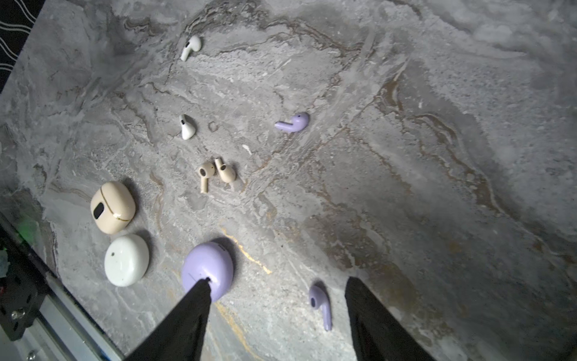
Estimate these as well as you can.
Making a collage where they overlap and the real depth order is kept, which of the lavender earbud at pixel (317, 296) or the white earbud at pixel (193, 45) goes in front?
(1) the lavender earbud
(2) the white earbud
(1)

When listing objects in order starting from the image's left edge, does the white earbud at pixel (193, 45) come after or before the gripper?
(1) after
(2) before
(2)

If the white earbud at pixel (193, 45) and the lavender earbud at pixel (317, 296) were packed into a tray keeping their left-to-right order from the photo, which end would the white earbud at pixel (193, 45) go in, left or right?
(1) right
(2) left
(2)

A caption banner slides in from one edge of the photo. From which edge, top or bottom, must it come to cover the lavender earbud at pixel (317, 296) before the white earbud at pixel (193, 45)?
(1) bottom
(2) top
(1)

If both were identical tools, which would look larger to this wrist camera, the lavender earbud at pixel (317, 296) or the white earbud at pixel (193, 45)?
(1) the lavender earbud
(2) the white earbud
(1)

